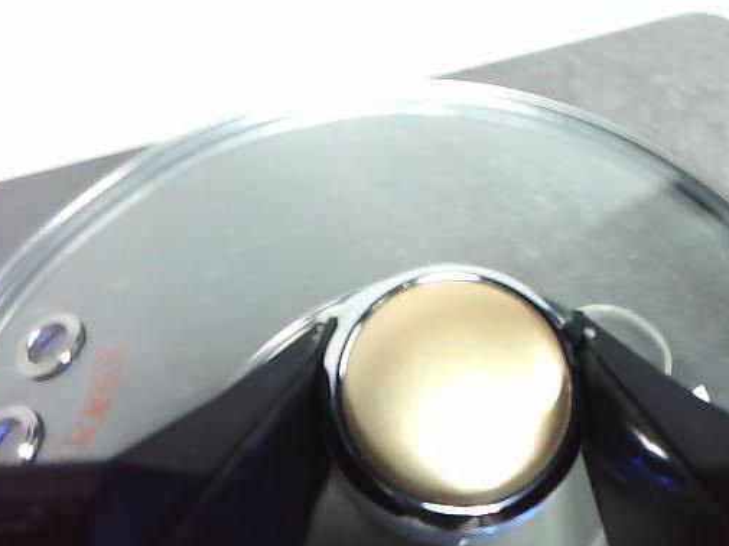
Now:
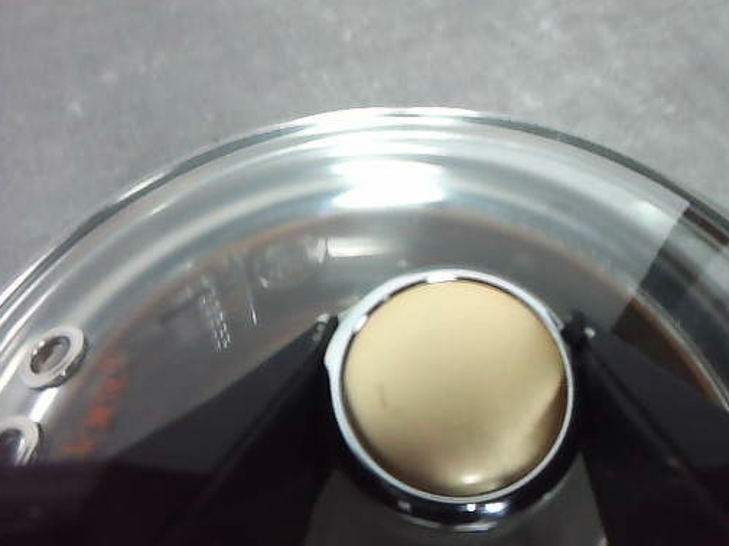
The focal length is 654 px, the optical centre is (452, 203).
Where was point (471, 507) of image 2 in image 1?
moved
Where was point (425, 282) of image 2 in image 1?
moved
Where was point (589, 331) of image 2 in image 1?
on the gripper
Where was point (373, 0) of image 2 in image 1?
[412, 191]
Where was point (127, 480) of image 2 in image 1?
on the gripper
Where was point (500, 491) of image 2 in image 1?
moved
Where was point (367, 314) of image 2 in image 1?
moved
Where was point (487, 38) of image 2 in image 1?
[495, 212]
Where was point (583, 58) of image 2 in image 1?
[568, 223]
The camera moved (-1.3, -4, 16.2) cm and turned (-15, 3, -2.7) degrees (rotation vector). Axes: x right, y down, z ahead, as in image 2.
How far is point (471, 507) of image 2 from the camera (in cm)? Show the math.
Same point in image 1: it moved, so can't triangulate
Depth ≈ 9.5 cm
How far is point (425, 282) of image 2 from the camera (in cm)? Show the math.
Same point in image 1: it moved, so can't triangulate
Depth ≈ 11.7 cm
